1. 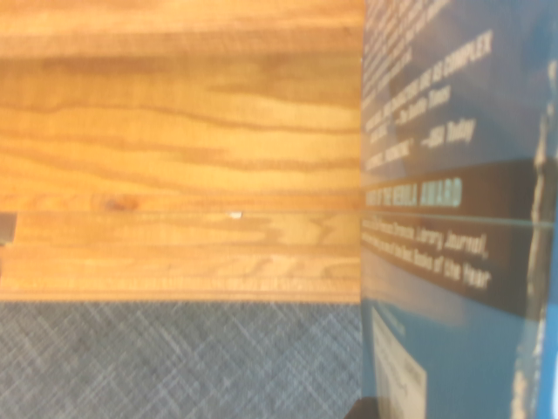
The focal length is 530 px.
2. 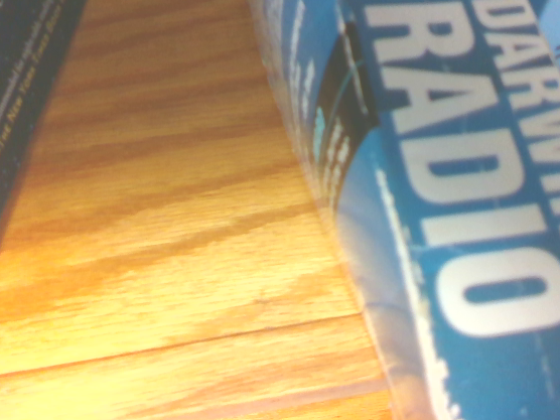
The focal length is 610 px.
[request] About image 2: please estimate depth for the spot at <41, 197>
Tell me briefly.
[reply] I'd estimate 19.6 cm.
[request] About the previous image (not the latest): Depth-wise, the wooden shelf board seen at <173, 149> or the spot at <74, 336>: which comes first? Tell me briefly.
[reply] the wooden shelf board seen at <173, 149>
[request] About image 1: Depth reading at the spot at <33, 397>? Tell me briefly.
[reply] Somewhere near 95.4 cm.
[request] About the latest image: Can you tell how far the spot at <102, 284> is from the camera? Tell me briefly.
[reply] 18.6 cm.
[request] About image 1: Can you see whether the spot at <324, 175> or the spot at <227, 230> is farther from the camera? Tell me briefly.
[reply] That would be the spot at <227, 230>.
